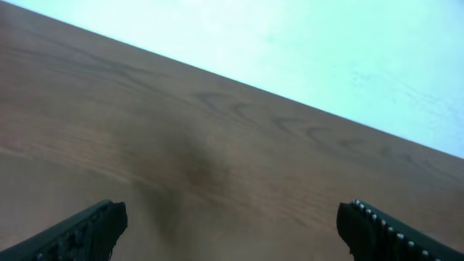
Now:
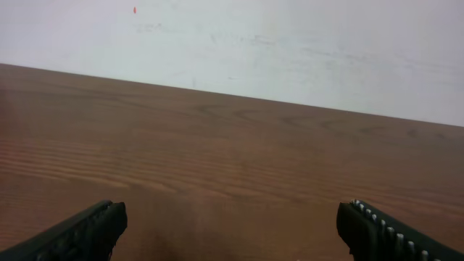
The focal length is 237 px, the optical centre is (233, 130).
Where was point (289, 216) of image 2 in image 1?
[249, 226]
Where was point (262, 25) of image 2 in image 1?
[280, 26]
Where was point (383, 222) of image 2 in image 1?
on the gripper
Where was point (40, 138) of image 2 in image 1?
[59, 120]
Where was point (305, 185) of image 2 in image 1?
[271, 198]
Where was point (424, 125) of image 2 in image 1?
[403, 142]
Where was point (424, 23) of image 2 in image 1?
[441, 59]
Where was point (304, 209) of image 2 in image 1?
[262, 221]
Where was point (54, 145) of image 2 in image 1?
[71, 130]
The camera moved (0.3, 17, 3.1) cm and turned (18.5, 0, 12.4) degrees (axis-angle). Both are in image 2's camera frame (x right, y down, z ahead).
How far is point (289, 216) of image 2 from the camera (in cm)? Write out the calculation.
In image 1: (249, 226)
Lens distortion: small
With the camera's turn undone = (249, 226) rotated by (-18.5, 0, -12.4) degrees = (287, 324)
Parallax in y = 324 - 216 = 108 px
Pixels from centre = 324 - 130 = 194 px
Depth = (focal length · move down - pixels from centre · move ahead) / parallax = (237 · 17 - 194 · 3.1) / 108 = (4029 - 601.4) / 108 = 3427.6 / 108 = 31.7 cm
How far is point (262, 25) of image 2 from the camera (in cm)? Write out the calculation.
In image 1: (280, 26)
Lens distortion: small
With the camera's turn undone = (280, 26) rotated by (-18.5, 0, -12.4) degrees = (262, 101)
Parallax in y = 101 - 25 = 76 px
Pixels from centre = 101 - 130 = -29 px
Depth = (focal length · move down - pixels from centre · move ahead) / parallax = (237 · 17 - (-29) · 3.1) / 76 = (4029 - (-89.9)) / 76 = 4118.9 / 76 = 54.2 cm
